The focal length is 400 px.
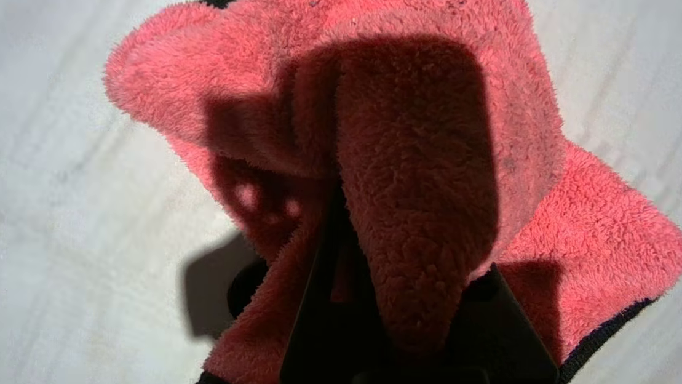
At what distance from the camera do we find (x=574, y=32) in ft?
0.425

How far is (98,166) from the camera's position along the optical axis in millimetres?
137

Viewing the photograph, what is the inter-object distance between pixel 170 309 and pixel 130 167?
5.2 cm

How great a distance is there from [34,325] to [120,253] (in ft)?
0.135

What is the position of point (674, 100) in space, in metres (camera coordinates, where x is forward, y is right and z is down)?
(0.133, 0.118, -0.033)

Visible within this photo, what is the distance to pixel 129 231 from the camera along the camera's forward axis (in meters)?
0.140

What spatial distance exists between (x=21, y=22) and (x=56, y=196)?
5.6 cm

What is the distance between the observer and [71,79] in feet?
0.437

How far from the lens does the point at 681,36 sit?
13.0cm

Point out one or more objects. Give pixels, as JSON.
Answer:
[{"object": "cloth", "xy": [411, 127]}]

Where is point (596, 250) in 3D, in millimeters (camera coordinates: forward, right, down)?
(114, 77, 18)

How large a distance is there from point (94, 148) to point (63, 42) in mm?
34

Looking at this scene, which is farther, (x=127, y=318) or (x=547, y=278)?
(x=127, y=318)

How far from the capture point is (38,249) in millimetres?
141

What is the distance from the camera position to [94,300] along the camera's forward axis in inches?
5.66

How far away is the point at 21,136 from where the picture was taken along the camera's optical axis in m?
0.136

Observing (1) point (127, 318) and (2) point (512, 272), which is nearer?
(2) point (512, 272)
